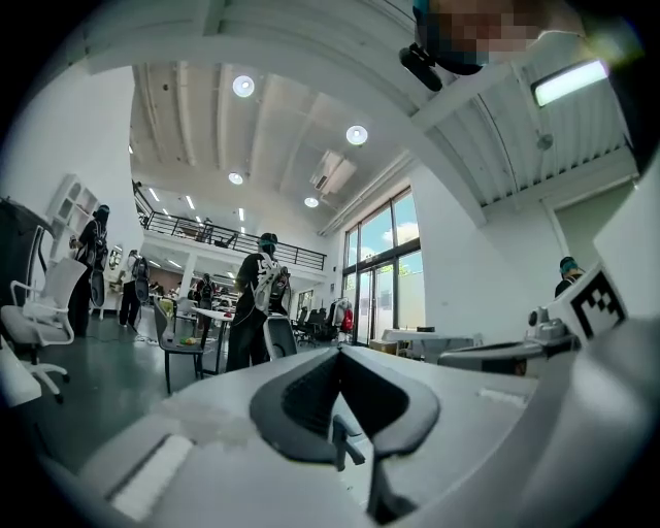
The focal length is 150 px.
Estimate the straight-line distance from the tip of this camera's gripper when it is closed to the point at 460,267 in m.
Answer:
2.850

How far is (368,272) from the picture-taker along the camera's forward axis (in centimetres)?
458.8

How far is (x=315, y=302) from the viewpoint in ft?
21.535

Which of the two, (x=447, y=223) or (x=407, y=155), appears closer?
(x=447, y=223)

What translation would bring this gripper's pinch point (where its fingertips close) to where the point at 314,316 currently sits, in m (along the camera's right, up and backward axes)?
(-0.714, -1.600, -5.082)

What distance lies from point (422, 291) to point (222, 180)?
26.672ft

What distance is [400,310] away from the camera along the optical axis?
3.371 metres

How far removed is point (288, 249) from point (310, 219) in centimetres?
187.2

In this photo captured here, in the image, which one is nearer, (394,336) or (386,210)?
(394,336)

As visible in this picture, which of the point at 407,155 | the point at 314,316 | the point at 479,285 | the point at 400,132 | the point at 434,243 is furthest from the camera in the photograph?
the point at 314,316

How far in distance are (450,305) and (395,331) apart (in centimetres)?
101.0

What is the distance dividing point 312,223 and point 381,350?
6047 millimetres

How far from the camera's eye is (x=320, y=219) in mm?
7096

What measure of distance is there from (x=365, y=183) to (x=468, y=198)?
4.078m

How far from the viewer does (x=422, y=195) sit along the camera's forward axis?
2985 millimetres

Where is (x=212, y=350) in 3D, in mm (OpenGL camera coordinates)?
(-2150, -1452, -2141)

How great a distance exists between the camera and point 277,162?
4770 mm

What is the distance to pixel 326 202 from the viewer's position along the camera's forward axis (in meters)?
5.544

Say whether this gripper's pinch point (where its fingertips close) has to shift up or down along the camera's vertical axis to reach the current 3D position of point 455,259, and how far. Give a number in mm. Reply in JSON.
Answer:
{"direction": "up", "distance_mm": 202}

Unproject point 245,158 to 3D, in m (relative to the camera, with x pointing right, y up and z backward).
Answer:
(-3.274, 4.077, -4.573)

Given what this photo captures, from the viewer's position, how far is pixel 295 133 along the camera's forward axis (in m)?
3.778

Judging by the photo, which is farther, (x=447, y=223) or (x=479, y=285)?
(x=447, y=223)

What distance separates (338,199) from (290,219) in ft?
7.648

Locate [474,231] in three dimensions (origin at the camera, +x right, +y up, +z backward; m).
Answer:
(2.247, 0.590, -1.951)

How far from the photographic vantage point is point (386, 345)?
2.435 metres

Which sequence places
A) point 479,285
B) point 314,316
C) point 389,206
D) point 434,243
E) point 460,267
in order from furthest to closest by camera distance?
point 314,316 → point 389,206 → point 434,243 → point 460,267 → point 479,285

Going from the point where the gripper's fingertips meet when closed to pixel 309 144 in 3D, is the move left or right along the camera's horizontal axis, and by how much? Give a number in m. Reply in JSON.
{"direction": "left", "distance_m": 0.772}
